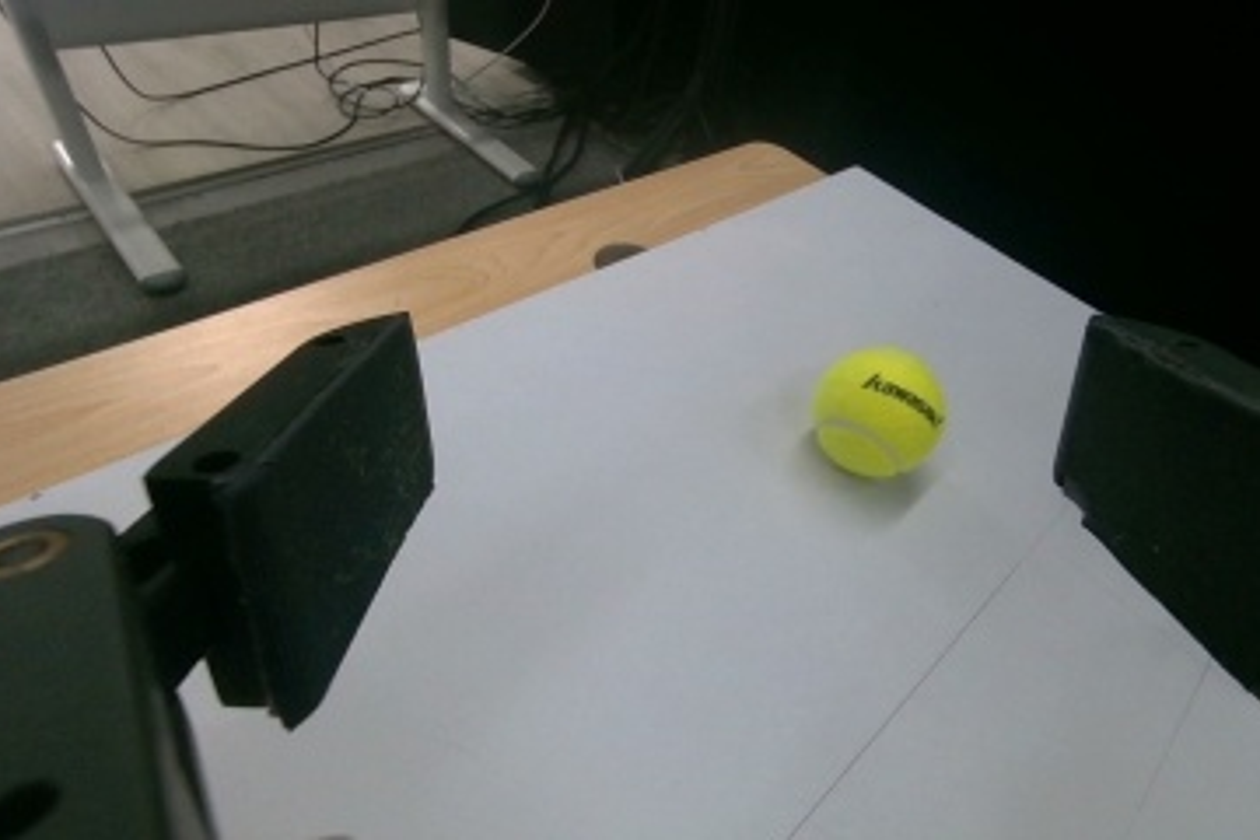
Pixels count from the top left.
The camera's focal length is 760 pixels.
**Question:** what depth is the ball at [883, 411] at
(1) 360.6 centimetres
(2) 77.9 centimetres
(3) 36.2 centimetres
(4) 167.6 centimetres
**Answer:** (3)

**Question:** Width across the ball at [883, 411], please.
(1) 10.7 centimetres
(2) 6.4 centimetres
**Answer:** (2)

